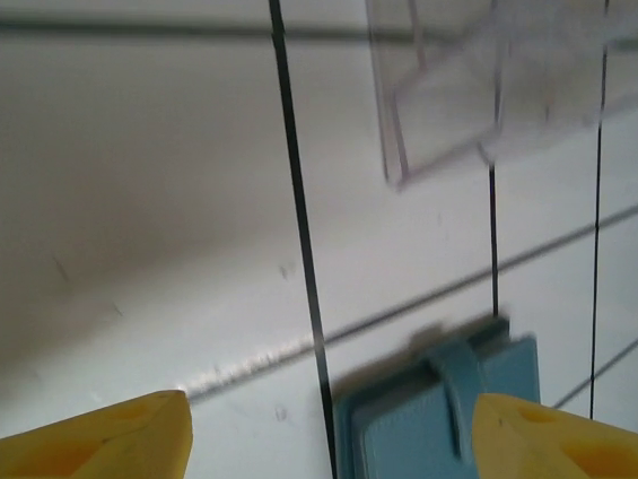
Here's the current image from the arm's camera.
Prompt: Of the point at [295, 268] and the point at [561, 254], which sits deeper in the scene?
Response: the point at [561, 254]

